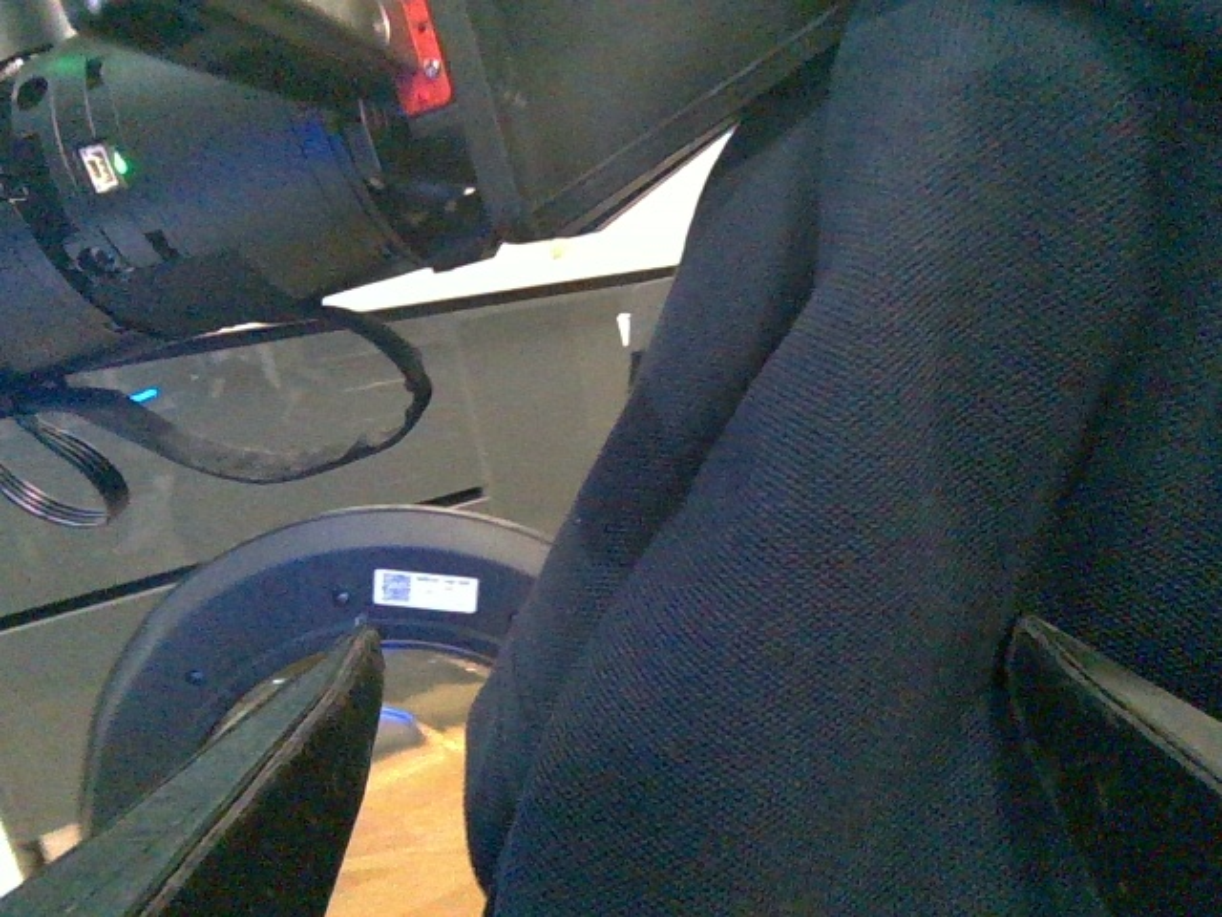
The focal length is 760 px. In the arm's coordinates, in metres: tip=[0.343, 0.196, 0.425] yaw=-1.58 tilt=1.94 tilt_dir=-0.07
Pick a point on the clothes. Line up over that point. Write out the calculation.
Clothes: at (841, 575)
Spot straight below the gripper: (671, 638)
Offset right in the image ≈ 0.018 m
Offset up in the image ≈ -0.017 m (measured in the arm's xy plane; from this camera angle, the point appears above the landing spot)
Image right, in the arm's axes = (cos(yaw), sin(yaw)) = (cos(-1.58), sin(-1.58)) = (-0.009, -1.000)
Image up, in the arm's axes = (-sin(yaw), cos(yaw)) = (1.000, -0.009)
Move = offset right · image right + offset up · image up = 0.018 · (-0.009, -1.000) + (-0.017) · (1.000, -0.009) = (-0.017, -0.018) m
Goal = tip + move = (0.343, 0.196) + (-0.017, -0.018) = (0.326, 0.178) m
Distance to move = √((-0.017)² + (-0.018)²) = 0.025 m
Already lined up (within 0.02 m)? 0.025 ≥ 0.02, so no
